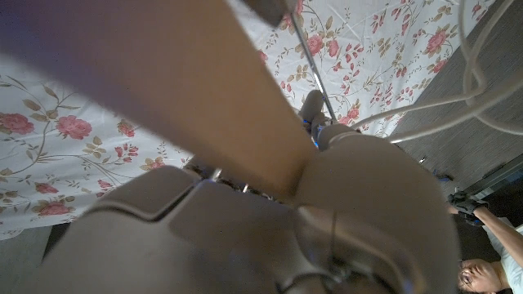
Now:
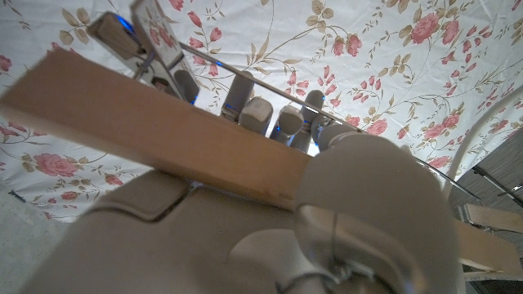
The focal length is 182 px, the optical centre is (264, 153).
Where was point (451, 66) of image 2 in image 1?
[341, 72]
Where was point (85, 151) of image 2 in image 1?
[7, 162]
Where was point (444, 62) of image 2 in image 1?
[335, 70]
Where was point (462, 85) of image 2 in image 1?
[353, 86]
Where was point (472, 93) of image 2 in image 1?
[363, 92]
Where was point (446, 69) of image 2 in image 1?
[338, 74]
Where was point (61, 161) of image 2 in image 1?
out of view
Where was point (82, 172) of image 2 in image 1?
[5, 184]
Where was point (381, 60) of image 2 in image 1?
[286, 69]
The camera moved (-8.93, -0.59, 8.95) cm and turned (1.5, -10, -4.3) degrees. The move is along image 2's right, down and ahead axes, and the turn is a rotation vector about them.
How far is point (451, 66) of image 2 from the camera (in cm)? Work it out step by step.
Match in image 1: (341, 72)
Lens distortion: small, but non-square pixels can throw off triangulation
Depth: about 42.4 cm
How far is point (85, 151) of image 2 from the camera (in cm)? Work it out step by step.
Match in image 1: (7, 162)
Lens distortion: small
With the camera's turn undone = (7, 162) rotated by (-1.5, 10, 4.3) degrees = (84, 150)
Disparity in x = 84 - 85 = -1 px, too small to triangulate
Depth: about 42.9 cm
